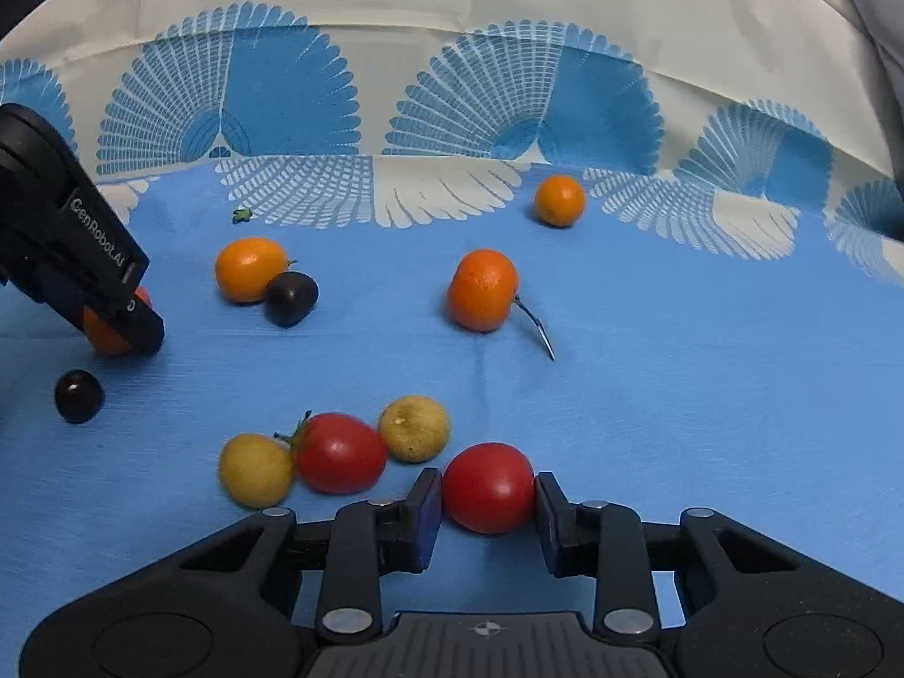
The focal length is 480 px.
**Would it be correct to say the smaller mandarin @ (x=560, y=201) sits farther from the lens than the dark plum @ (x=291, y=297)?
[A] yes
[B] no**
[A] yes

**Advising a photographer using on-camera flash on two matching objects: which risks being underexposed, the dark plum @ (x=291, y=297) or the red tomato @ (x=488, y=486)?
[A] the red tomato
[B] the dark plum**
[B] the dark plum

**If the smaller mandarin @ (x=560, y=201) and the dark plum @ (x=291, y=297) were packed in a box in reverse order from how the photo shows them, which side would the dark plum @ (x=291, y=297) be on, left or right?
[A] left
[B] right**
[B] right

**If the photo were read like a map with north at the top, which of the dark plum @ (x=291, y=297) or the red tomato @ (x=488, y=486) would be further south?
[A] the dark plum
[B] the red tomato**
[B] the red tomato

**If the red tomato @ (x=488, y=486) and the orange mandarin @ (x=251, y=268) traded places, would the red tomato @ (x=488, y=486) then be on the right or left of the orange mandarin @ (x=251, y=268) in the photo?
[A] right
[B] left**
[B] left

**To wedge a folded napkin into the gap between the smaller mandarin @ (x=560, y=201) and the dark plum @ (x=291, y=297), which side of the smaller mandarin @ (x=560, y=201) should it go against, from the camera's view: left or right?
[A] right
[B] left**
[B] left

